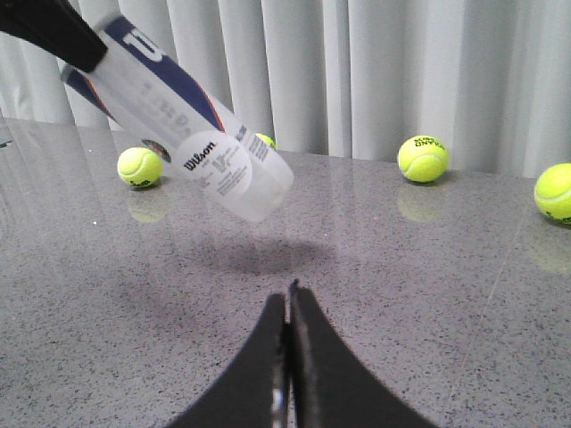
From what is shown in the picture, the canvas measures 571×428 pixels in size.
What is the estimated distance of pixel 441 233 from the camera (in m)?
0.51

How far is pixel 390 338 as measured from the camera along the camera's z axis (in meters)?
0.36

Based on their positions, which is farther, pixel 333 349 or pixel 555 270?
pixel 555 270

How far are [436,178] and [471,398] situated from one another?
0.40 meters

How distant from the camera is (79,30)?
0.33 metres

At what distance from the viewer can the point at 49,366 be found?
0.37 metres

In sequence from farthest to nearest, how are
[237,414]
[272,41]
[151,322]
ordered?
[272,41], [151,322], [237,414]

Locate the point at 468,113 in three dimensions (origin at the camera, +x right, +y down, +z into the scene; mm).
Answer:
(269, -130, 640)

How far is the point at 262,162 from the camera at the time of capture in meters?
0.41

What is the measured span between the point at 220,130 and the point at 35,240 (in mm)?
366

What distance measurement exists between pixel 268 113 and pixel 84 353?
574mm

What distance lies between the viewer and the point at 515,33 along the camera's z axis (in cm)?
58.7

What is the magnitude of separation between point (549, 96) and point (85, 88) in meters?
0.56

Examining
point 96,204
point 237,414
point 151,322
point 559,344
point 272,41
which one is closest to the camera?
point 237,414

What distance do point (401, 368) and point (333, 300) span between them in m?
0.10

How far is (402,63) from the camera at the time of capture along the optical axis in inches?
26.73

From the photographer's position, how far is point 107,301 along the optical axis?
0.45 meters

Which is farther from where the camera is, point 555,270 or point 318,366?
point 555,270

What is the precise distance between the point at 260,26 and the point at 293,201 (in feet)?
1.12

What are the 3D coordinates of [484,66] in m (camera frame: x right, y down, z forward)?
(0.278, -0.189, 0.611)

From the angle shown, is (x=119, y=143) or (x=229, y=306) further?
(x=119, y=143)

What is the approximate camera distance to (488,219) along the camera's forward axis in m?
0.53

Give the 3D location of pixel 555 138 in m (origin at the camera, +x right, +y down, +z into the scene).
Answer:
(0.364, -0.087, 0.592)
